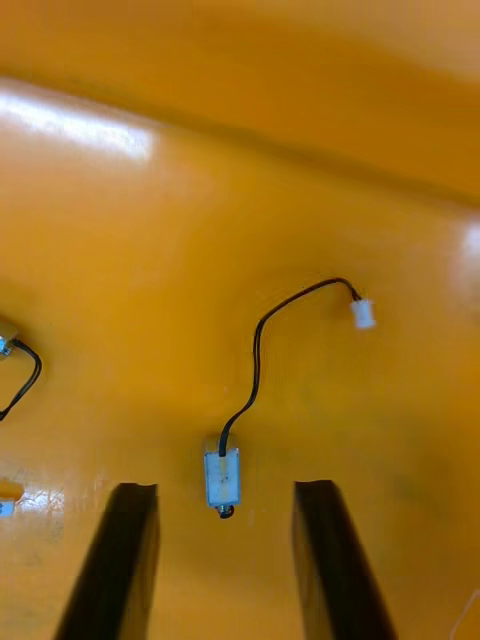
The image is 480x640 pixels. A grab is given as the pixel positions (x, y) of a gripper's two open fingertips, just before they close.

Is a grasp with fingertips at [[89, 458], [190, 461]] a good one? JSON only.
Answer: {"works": false, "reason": "misses"}

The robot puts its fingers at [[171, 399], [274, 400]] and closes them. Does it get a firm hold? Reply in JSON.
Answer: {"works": false, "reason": "misses"}

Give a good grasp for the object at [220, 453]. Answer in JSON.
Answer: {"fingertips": [[172, 478], [268, 475]]}

